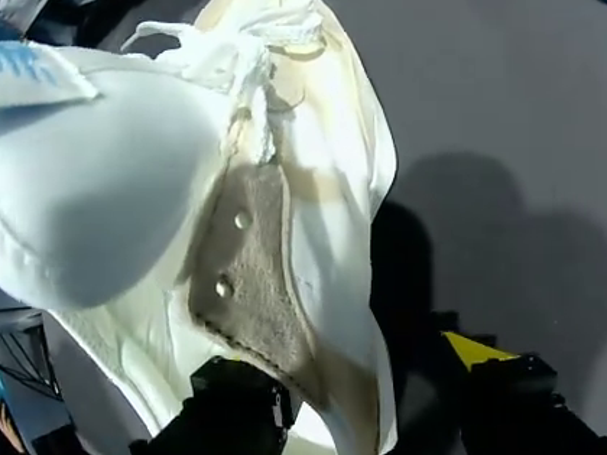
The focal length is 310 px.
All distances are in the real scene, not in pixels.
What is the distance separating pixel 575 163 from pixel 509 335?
0.108m

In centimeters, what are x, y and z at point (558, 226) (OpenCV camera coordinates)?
(13.6, -0.1, 12.3)

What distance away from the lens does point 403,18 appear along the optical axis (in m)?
0.158

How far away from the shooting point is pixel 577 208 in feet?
0.391

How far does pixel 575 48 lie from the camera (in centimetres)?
11.9

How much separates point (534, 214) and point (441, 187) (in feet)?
0.179

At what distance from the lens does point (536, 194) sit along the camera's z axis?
0.128 meters

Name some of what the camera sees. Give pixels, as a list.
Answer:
- shoe [123, 182]

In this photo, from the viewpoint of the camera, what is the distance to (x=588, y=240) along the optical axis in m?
0.116

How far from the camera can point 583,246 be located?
0.117m

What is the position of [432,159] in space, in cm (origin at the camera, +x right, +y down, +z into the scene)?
(6.7, -3.6, 14.8)

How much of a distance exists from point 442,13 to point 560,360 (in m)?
0.232

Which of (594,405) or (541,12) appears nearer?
(594,405)

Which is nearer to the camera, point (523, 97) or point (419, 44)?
point (523, 97)

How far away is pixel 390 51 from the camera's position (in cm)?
15.9

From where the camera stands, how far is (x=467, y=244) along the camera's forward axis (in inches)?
5.49

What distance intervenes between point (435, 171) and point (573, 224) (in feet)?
0.286
